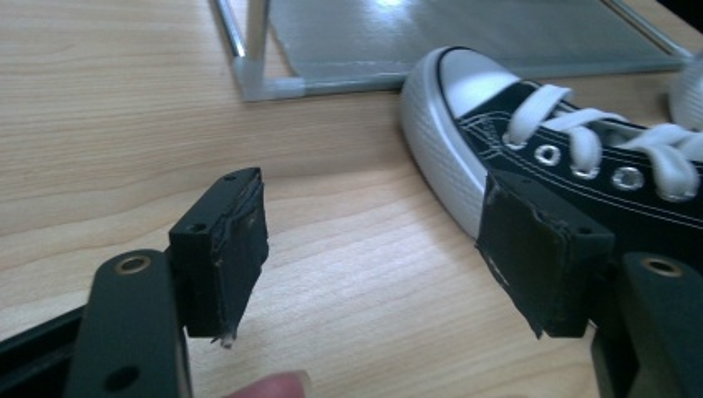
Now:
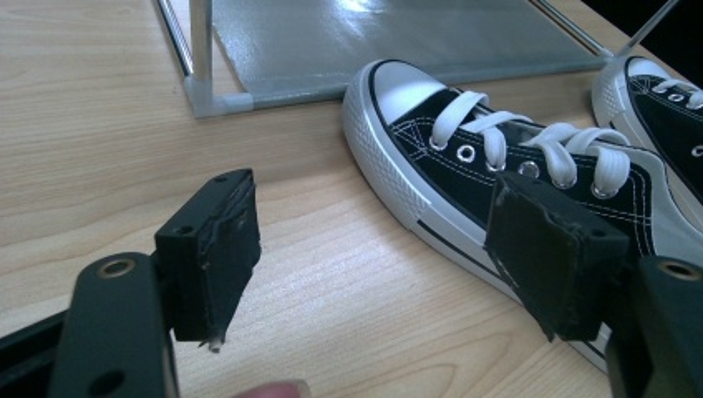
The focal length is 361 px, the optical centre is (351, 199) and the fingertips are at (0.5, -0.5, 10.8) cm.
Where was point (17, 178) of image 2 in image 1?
[58, 155]
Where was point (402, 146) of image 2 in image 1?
[471, 143]
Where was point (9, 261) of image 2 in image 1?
[45, 244]
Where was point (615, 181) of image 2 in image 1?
out of view
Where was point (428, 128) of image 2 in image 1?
[503, 124]
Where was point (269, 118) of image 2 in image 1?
[321, 106]
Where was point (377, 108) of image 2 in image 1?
[444, 99]
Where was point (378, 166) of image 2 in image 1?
[443, 164]
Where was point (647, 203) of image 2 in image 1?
out of view
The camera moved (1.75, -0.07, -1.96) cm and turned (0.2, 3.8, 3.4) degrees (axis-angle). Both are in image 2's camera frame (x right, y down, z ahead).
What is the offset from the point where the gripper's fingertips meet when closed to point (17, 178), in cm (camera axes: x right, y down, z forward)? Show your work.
Match in image 1: (58, 155)
Lens distortion: small
Corrected for the turn = (58, 155) rotated by (-0.2, -3.8, -3.4) degrees = (14, 173)
Shift in y = 173 − 178 = -5 px, too small to triangulate
Estimated depth ≈ 16.6 cm
Right of the camera = (x − centre x) × depth ÷ focal length = (17 − 351) × 16.6 ÷ 361 = -15.4 cm
Down from the camera = (y − centre y) × depth ÷ focal length = (178 − 199) × 16.6 ÷ 361 = -1.0 cm
From the fingertips = (right, down, depth) − fingertips = (-15.4, -1.0, 16.6) − (0.5, -0.5, 10.8) = (-15.9, -0.5, 5.8) cm
Would closing now pinch that exact spot? no
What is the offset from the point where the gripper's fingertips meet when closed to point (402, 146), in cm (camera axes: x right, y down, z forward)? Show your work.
Match in image 1: (471, 143)
Lens distortion: small
Corrected for the turn = (471, 143) rotated by (-0.2, -3.8, -3.4) degrees = (442, 139)
Shift in x = 442 − 402 = 40 px
Pixels from centre = 442 − 351 = 91 px
Depth = (focal length × move right − pixels from centre × move ahead) ÷ shift = (361 × 1.75 − 91 × (-1.96)) ÷ 40 = (631.75 − (-178.36)) ÷ 40 = 810.11 ÷ 40 = 20.3 cm
Right of the camera = (x − centre x) × depth ÷ focal length = (402 − 351) × 20.3 ÷ 361 = 2.9 cm
Down from the camera = (y − centre y) × depth ÷ focal length = (146 − 199) × 20.3 ÷ 361 = -3.0 cm
From the fingertips = (right, down, depth) − fingertips = (2.9, -3.0, 20.3) − (0.5, -0.5, 10.8) = (2.4, -2.5, 9.5) cm
Would closing now pinch that exact spot? no
